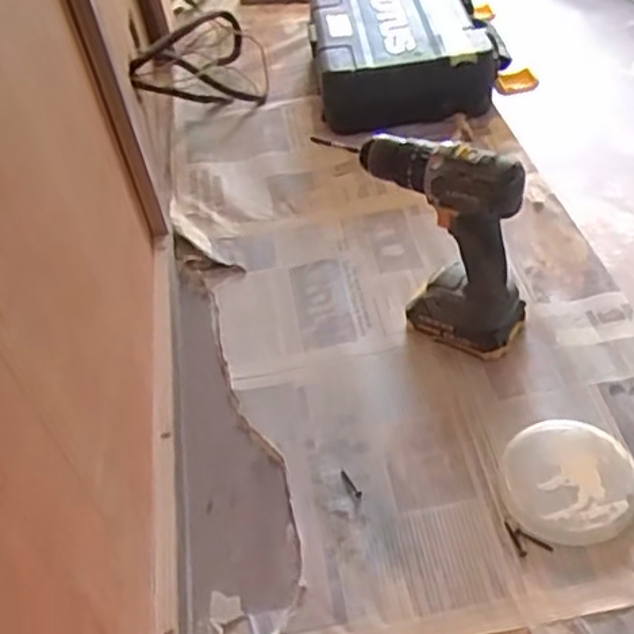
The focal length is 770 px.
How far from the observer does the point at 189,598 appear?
25.12 inches

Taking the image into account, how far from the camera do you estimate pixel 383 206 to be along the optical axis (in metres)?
1.00

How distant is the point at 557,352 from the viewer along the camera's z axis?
787mm

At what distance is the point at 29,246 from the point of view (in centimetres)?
51.4

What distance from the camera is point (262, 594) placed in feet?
2.13

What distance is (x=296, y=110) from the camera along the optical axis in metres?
1.20

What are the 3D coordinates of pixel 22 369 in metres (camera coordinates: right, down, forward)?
(-0.172, 0.031, 0.460)

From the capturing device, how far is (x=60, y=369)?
0.53 metres

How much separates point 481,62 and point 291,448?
2.025 ft

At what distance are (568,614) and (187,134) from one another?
863 mm

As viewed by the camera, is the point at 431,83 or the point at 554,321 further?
the point at 431,83

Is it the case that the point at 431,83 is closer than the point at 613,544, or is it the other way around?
the point at 613,544

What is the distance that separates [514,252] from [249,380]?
1.134ft

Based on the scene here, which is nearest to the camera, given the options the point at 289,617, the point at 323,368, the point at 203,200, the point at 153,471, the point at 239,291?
the point at 289,617

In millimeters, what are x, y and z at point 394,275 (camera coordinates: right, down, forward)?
(91, -49, 903)

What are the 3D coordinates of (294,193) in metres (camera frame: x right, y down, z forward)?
(-0.031, -0.165, 1.039)

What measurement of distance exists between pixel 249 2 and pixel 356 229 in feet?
2.34

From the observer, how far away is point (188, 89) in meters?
1.19

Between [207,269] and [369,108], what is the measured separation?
35.5 centimetres

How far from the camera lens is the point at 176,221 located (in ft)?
3.30

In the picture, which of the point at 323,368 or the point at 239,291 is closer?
the point at 323,368

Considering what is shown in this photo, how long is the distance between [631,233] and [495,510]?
1536mm

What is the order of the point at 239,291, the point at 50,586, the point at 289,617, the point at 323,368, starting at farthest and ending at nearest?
1. the point at 239,291
2. the point at 323,368
3. the point at 289,617
4. the point at 50,586
